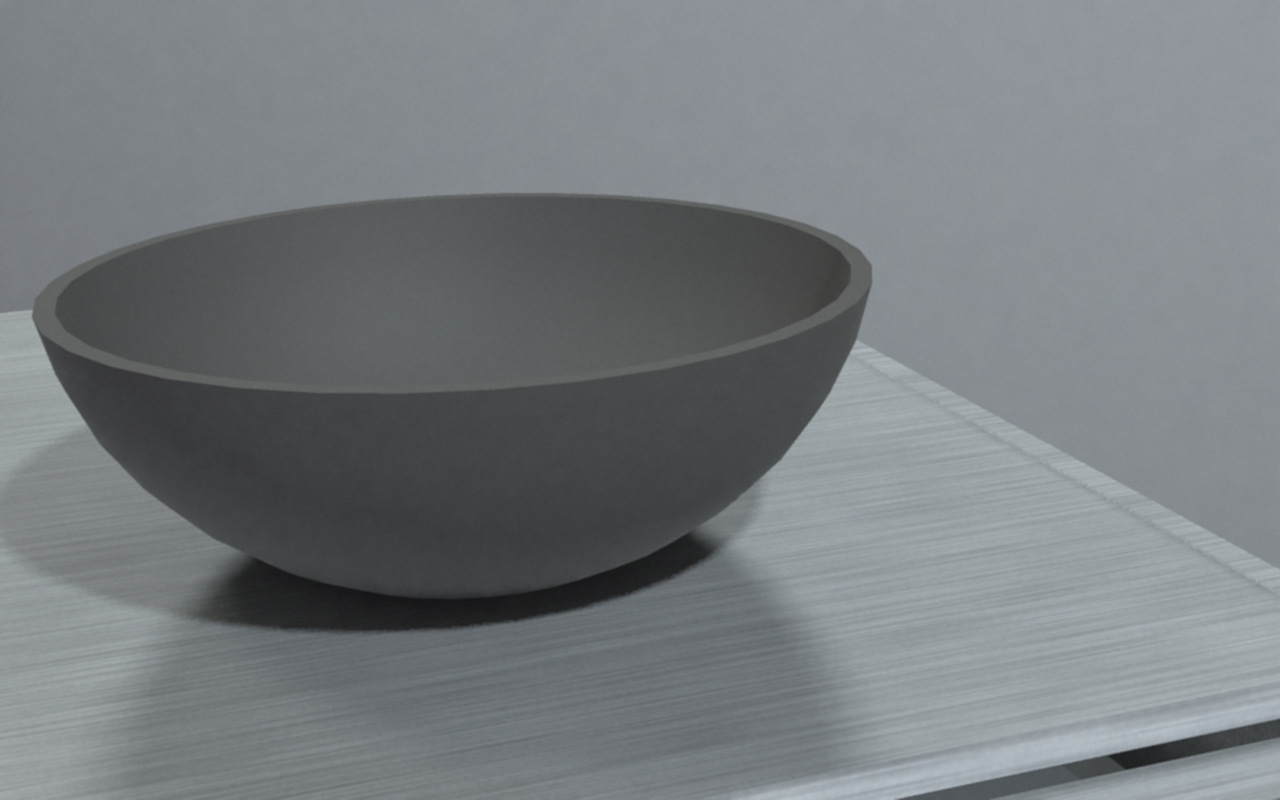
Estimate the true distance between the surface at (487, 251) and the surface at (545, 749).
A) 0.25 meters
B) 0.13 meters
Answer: B) 0.13 meters
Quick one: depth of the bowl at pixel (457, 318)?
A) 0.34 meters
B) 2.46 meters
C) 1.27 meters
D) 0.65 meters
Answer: A) 0.34 meters
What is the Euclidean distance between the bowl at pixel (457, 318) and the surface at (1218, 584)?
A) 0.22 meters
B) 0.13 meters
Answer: B) 0.13 meters
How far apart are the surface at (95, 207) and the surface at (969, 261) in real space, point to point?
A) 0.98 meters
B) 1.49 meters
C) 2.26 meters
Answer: B) 1.49 meters
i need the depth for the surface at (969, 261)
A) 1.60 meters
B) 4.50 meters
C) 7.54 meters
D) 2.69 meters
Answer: D) 2.69 meters
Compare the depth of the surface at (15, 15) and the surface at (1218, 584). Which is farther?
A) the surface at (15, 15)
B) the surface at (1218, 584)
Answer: A) the surface at (15, 15)
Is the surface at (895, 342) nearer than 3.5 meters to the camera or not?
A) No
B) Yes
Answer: B) Yes
